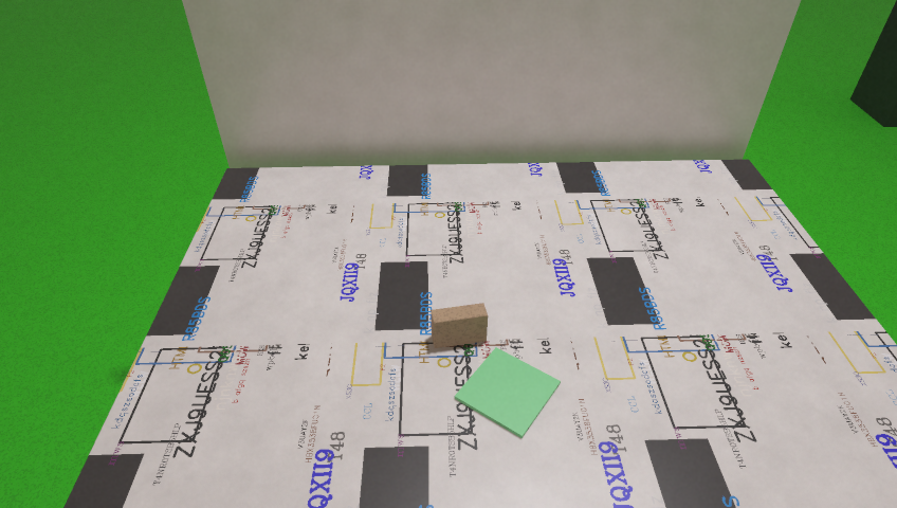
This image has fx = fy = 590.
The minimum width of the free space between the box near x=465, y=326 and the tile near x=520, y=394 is 2.0 centimeters.
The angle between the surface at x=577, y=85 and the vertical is 0°.
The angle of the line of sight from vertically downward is 50°.
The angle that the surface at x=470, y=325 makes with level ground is 90°.
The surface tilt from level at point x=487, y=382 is 0°.
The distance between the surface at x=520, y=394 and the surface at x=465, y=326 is 11.7 centimeters.
